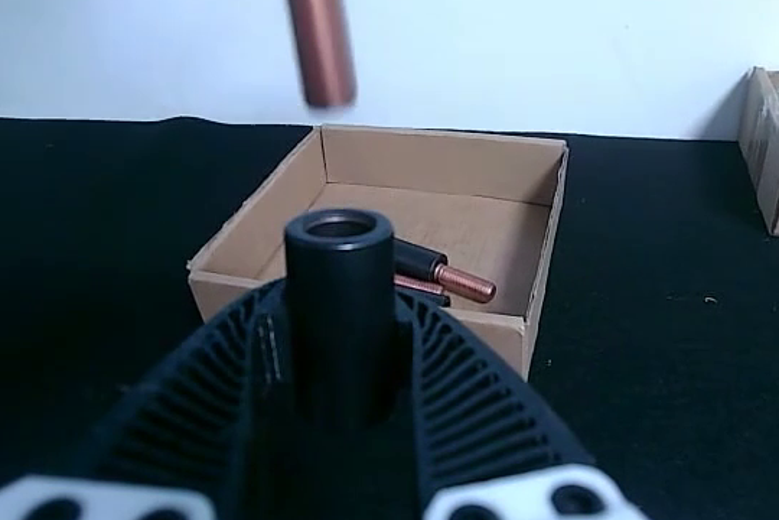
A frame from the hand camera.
I need the length of the black sleeve at (338, 286).
=> It comes to about 0.039 m.
Need to know the nearer one: the cardboard box at (403, 176) or the black sleeve at (338, 286).
=> The black sleeve is closer.
Give me the width of the black sleeve at (338, 286), please.
=> My estimate is 0.018 m.
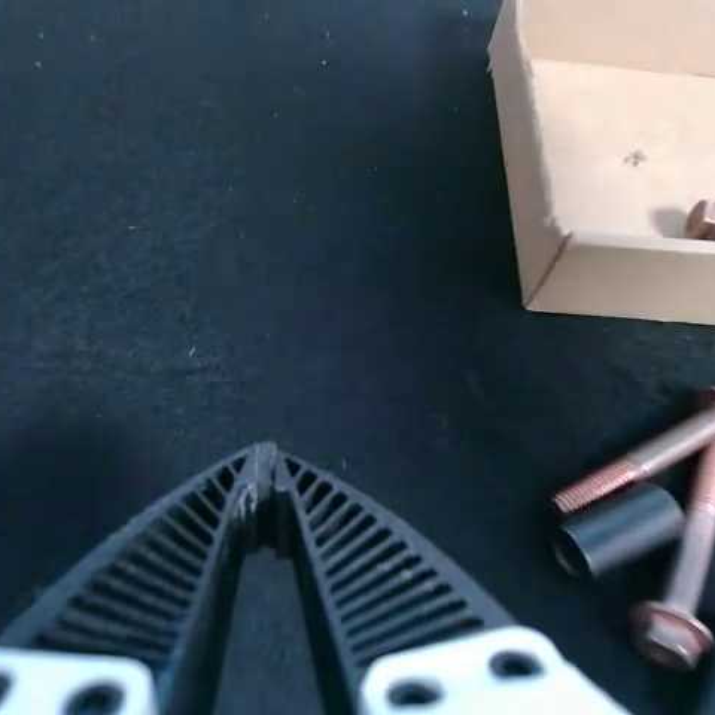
I need the length of the sleeve at (618, 531).
=> It comes to about 0.035 m.
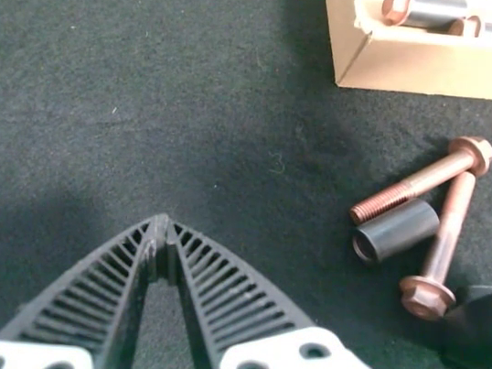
I need the length of the dark sleeve at (395, 231).
=> It comes to about 0.037 m.
